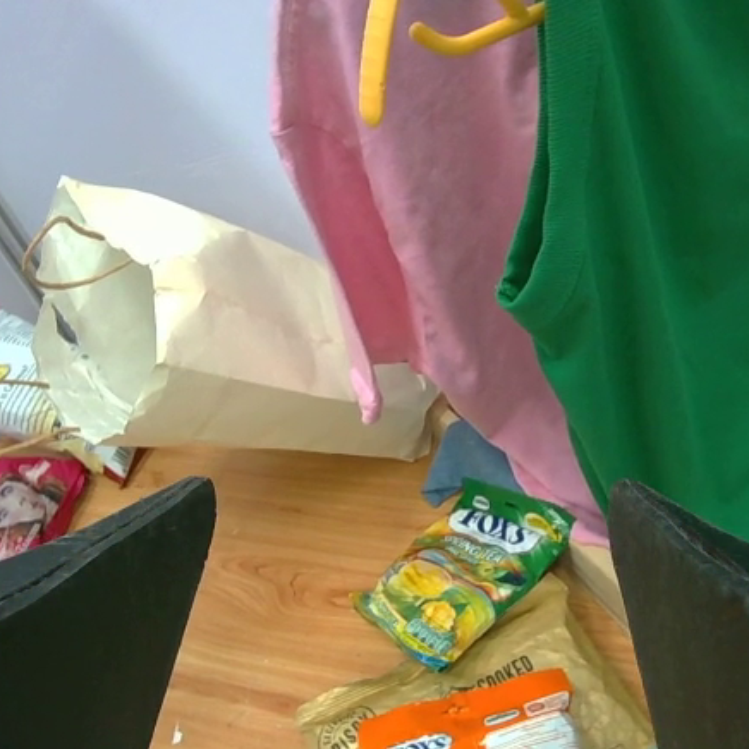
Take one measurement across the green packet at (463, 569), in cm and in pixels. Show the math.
True size ~ 15.0 cm
Endpoints: (395, 639), (533, 499)
Apparent size = sqrt((533 - 395)**2 + (639 - 499)**2) = 197 px
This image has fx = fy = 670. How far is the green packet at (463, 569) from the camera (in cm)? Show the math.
Depth = focal length * true size / apparent size = 670 * 15.0 / 197 = 51.0 cm
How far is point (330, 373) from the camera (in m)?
0.533
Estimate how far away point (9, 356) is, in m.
0.732
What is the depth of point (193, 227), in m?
0.520
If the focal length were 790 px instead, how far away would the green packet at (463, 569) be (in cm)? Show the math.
Depth = focal length * true size / apparent size = 790 * 15.0 / 197 = 60.2 cm
